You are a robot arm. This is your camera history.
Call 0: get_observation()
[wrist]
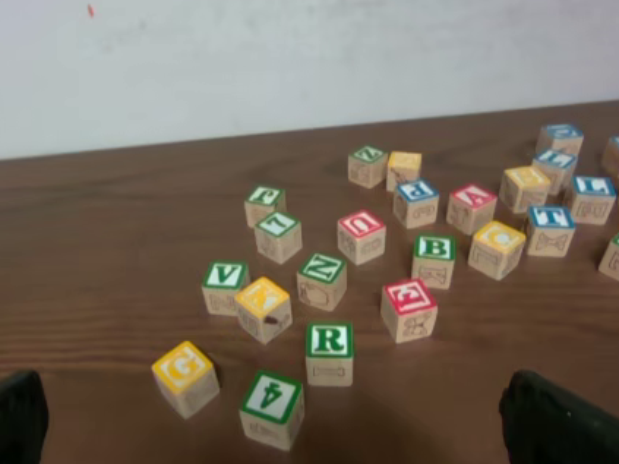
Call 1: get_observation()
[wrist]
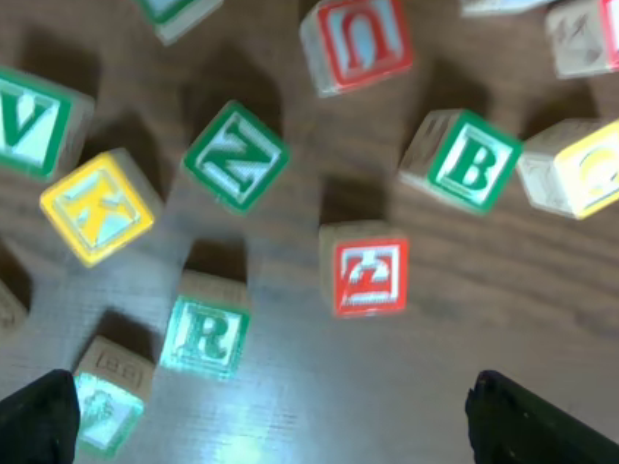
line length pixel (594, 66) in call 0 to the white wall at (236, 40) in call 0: 17 inches.
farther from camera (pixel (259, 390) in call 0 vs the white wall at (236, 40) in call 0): The white wall at (236, 40) in call 0.
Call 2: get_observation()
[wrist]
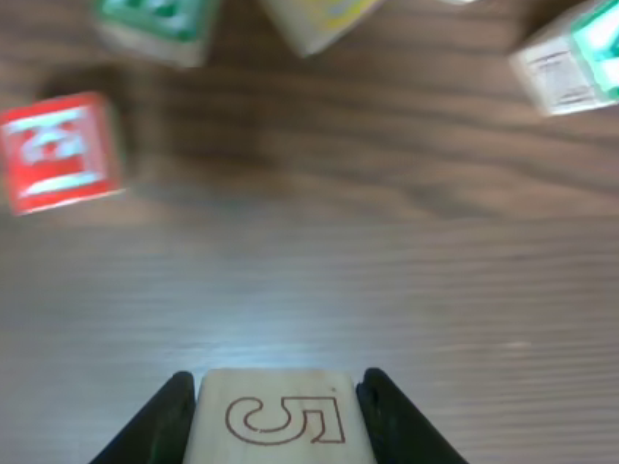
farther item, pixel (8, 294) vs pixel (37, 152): Pixel (8, 294).
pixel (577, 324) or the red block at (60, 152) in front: The red block at (60, 152).
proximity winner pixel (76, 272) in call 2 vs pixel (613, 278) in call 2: Pixel (76, 272) in call 2.
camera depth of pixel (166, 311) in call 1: 8 inches.
